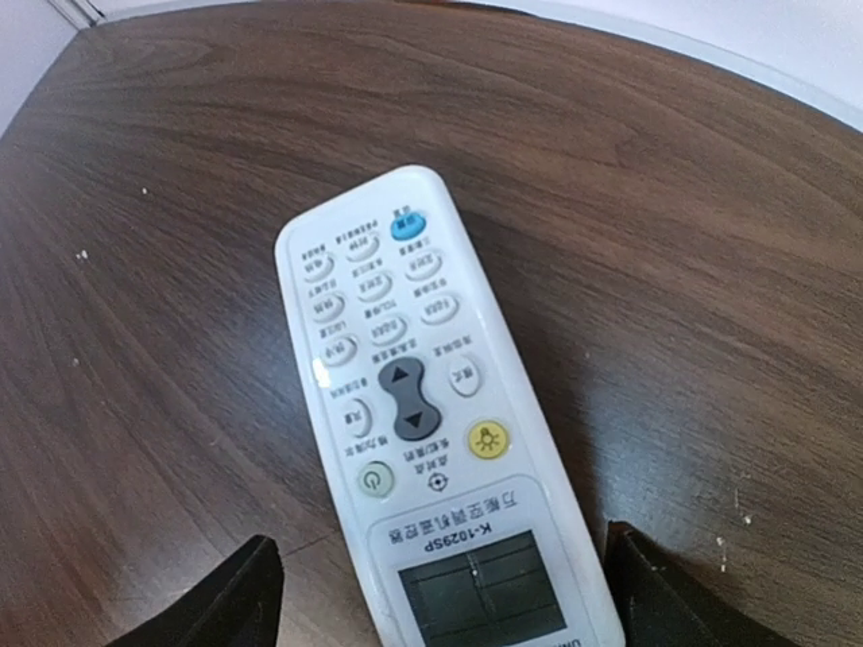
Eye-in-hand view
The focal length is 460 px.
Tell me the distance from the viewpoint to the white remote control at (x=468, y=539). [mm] Roughly 81 millimeters
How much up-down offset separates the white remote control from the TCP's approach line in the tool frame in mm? 16 millimeters up
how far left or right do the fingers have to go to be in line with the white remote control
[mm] 4 millimeters to the right
